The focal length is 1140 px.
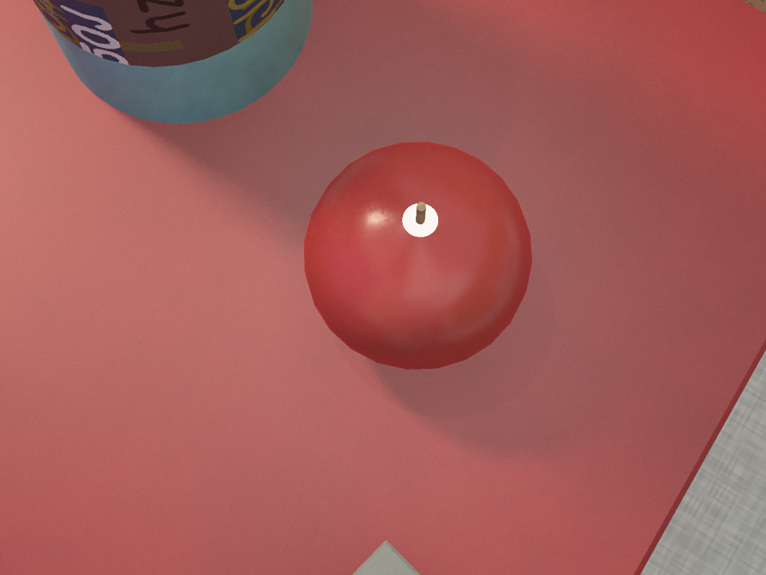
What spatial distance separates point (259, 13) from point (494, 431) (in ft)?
0.474

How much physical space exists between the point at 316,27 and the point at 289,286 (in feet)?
0.304

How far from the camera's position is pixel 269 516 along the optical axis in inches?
13.50

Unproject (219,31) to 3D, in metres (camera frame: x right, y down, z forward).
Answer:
(-0.047, -0.074, 0.332)

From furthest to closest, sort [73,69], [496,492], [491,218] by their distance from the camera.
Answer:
1. [73,69]
2. [496,492]
3. [491,218]

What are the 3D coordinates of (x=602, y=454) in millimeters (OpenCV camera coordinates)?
(67, 51, 348)

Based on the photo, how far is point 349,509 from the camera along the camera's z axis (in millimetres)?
343

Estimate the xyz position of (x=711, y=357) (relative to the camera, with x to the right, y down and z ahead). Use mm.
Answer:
(102, 22, 356)

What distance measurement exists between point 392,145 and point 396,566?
4.78 inches

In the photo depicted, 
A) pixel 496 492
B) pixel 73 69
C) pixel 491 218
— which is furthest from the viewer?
pixel 73 69

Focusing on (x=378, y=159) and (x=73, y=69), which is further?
(x=73, y=69)

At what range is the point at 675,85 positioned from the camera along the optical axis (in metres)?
0.383

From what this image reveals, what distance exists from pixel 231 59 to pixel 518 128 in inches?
3.83

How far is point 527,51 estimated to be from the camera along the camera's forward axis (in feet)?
1.271

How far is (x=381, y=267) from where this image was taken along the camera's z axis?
0.304 m

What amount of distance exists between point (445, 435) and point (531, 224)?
0.074 metres

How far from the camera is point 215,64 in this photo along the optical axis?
348mm

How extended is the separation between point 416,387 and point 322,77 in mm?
110

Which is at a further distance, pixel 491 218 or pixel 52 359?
pixel 52 359

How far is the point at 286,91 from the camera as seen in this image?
1.258 feet

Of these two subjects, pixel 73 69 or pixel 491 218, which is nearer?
pixel 491 218

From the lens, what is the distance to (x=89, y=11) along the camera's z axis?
1.033 ft

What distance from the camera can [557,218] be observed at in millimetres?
370
